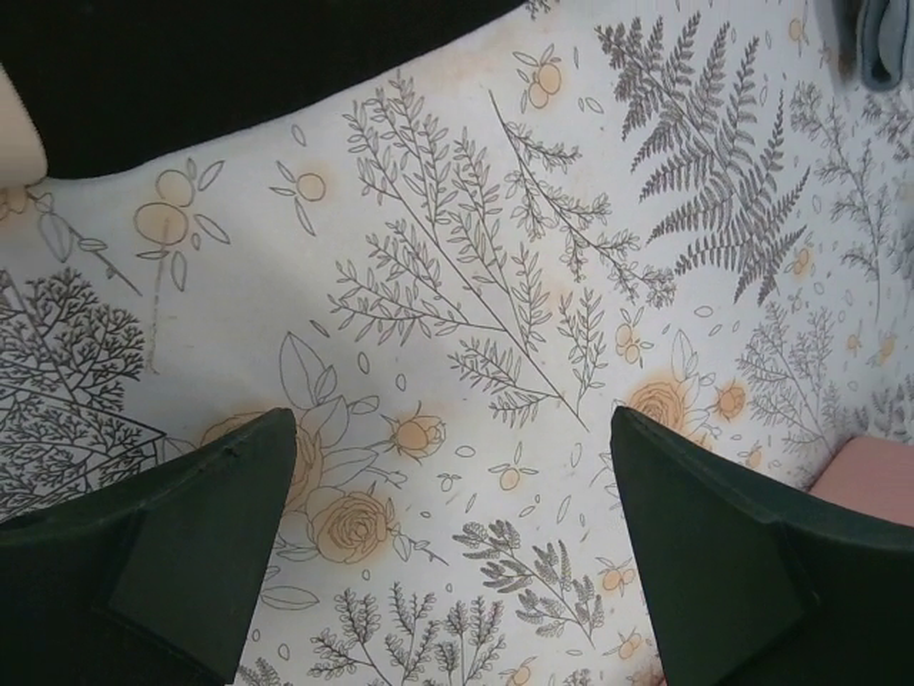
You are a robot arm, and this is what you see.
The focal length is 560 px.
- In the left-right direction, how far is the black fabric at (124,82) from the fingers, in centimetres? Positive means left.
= +7.5
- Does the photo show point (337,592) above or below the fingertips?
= below
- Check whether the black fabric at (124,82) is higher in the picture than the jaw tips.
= yes
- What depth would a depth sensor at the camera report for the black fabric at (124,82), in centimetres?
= 12.6
